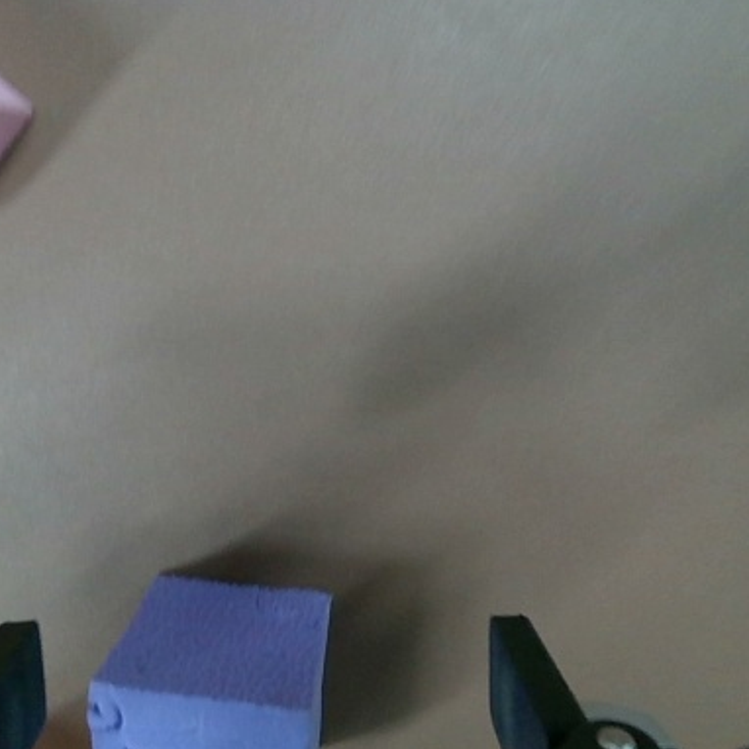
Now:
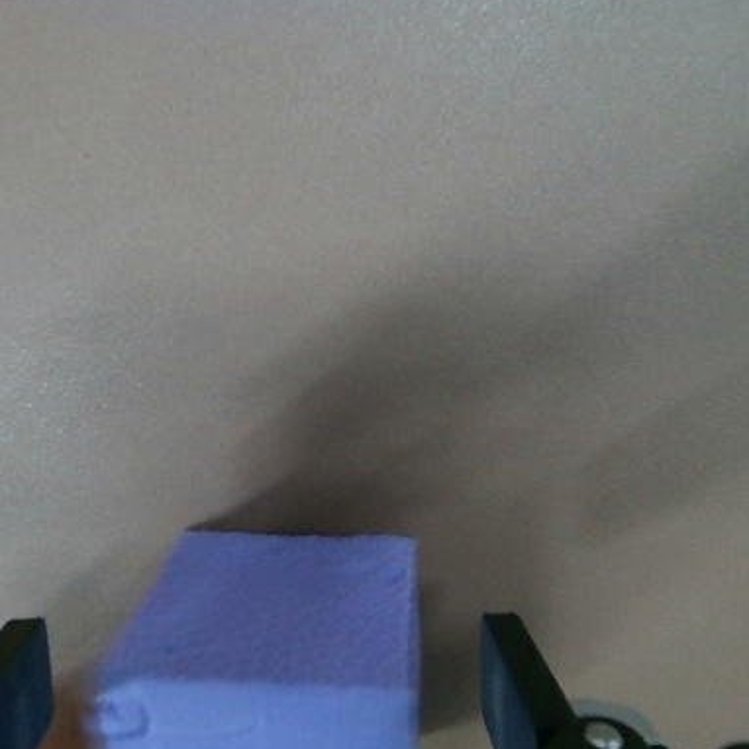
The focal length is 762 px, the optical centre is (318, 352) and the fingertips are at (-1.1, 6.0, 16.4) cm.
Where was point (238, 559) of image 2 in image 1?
[196, 602]
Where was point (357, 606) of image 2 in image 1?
[279, 646]
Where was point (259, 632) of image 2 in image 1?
[206, 661]
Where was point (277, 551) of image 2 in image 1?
[227, 598]
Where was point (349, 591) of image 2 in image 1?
[275, 634]
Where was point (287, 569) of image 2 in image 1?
[232, 613]
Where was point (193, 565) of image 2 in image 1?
[162, 605]
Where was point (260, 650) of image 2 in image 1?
[205, 674]
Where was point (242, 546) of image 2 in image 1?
[201, 591]
